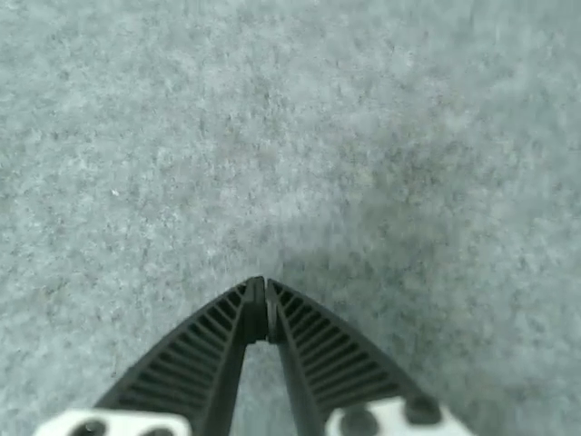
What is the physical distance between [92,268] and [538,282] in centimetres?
18.2

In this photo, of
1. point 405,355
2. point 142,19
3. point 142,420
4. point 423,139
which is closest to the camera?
point 142,420

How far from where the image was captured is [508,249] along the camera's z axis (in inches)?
6.57

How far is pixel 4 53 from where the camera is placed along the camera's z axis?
0.737ft

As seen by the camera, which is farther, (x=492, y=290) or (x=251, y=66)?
(x=251, y=66)

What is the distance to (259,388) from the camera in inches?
6.02

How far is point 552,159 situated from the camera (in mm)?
181

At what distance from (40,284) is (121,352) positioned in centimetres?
4.8

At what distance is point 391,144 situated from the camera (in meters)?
0.19

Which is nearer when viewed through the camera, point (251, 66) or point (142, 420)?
point (142, 420)

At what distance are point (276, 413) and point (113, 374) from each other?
2.53 inches

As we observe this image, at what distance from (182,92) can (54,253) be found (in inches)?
3.81

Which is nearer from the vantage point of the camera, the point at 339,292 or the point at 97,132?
the point at 339,292

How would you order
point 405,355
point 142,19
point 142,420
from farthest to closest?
1. point 142,19
2. point 405,355
3. point 142,420

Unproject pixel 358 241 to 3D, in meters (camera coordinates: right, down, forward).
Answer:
(0.029, 0.009, 0.172)

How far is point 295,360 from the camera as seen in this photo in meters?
0.09

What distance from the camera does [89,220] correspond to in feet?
0.60

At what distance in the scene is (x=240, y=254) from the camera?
0.566 ft

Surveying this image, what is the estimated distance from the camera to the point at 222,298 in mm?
119

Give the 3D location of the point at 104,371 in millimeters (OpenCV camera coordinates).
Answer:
(-71, 58, 159)

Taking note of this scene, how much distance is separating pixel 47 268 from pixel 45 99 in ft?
0.30

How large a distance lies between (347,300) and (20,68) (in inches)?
8.24

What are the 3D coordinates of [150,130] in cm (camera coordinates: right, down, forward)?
(-6.7, -4.3, 19.9)
